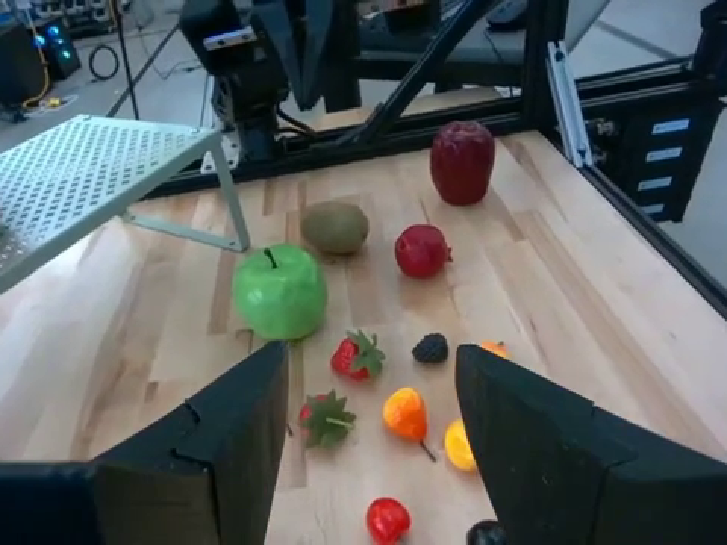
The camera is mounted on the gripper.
Prompt: Which direction in the camera image, right or left, would you advise sending the gripper so it ends up nearer the green apple at x=279, y=277?
a) left
b) right
Response: a

Prompt: Looking from the bottom of the picture upward, is the dark berry at x=430, y=353 seen later than the red apple at x=464, y=146?
a) no
b) yes
Response: a

Prompt: To tap the green apple at x=279, y=277 on the edge nearest to the gripper, which edge should the gripper aim for, right or left as seen by the camera?
a) right
b) left
Response: a

